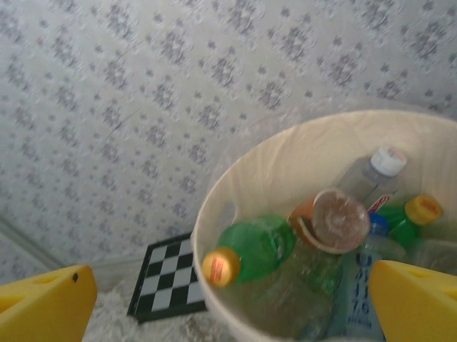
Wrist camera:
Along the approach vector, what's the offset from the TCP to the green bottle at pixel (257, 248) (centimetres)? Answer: The forward distance from the fingertips along the approach axis to the green bottle at pixel (257, 248) is 13.3 cm.
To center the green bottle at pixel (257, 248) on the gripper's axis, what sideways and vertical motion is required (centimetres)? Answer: To center the green bottle at pixel (257, 248) on the tool axis, the gripper moves 2.5 cm to the right and 10.2 cm down.
